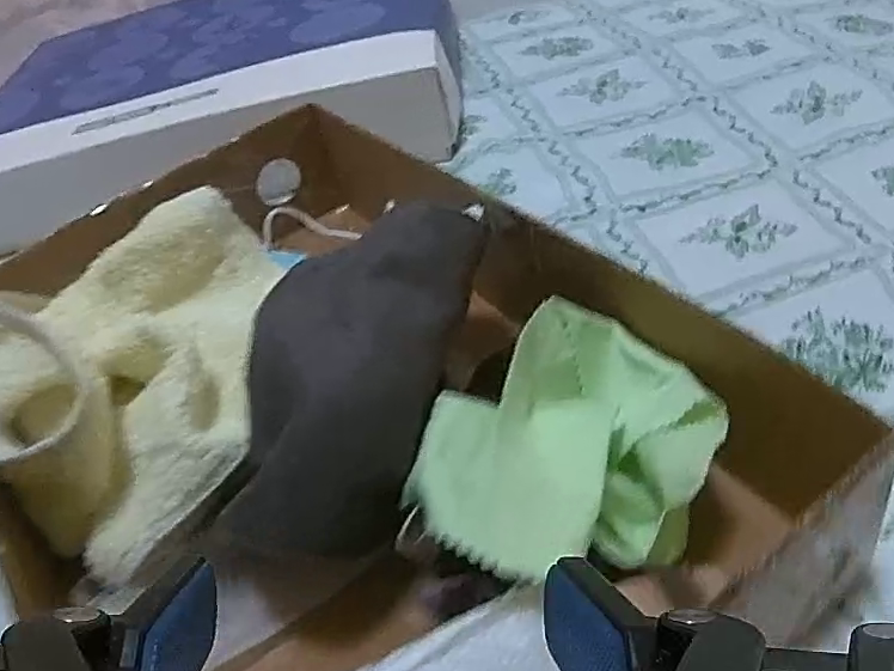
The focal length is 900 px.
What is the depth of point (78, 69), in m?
0.616
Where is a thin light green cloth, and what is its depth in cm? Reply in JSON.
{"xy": [598, 443], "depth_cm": 25.5}
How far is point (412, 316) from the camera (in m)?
0.268
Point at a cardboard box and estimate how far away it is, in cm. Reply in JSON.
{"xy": [810, 443], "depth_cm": 23.6}
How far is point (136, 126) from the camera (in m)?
0.497
